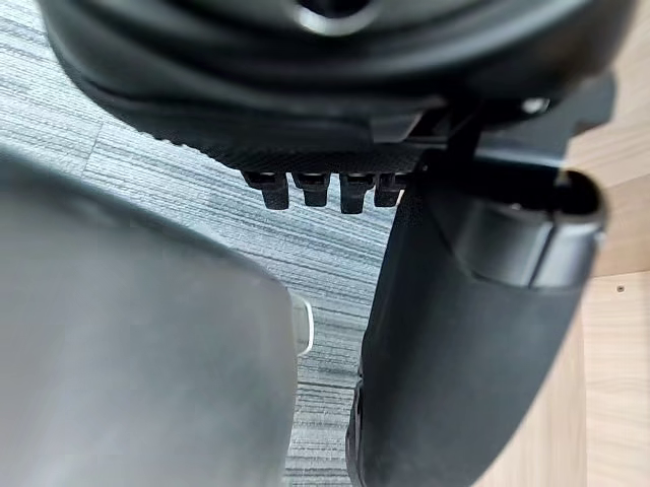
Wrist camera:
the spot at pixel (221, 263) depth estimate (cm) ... 8
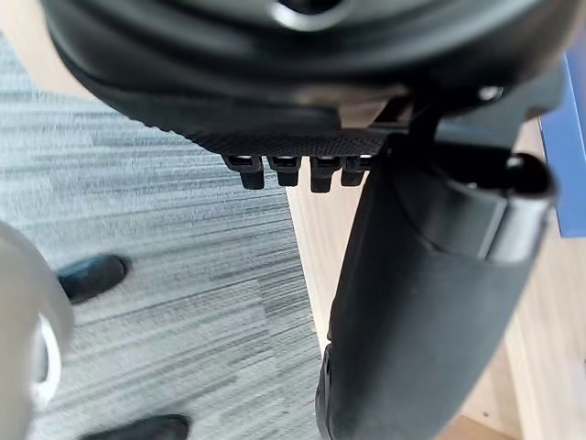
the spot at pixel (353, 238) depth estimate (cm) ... 6
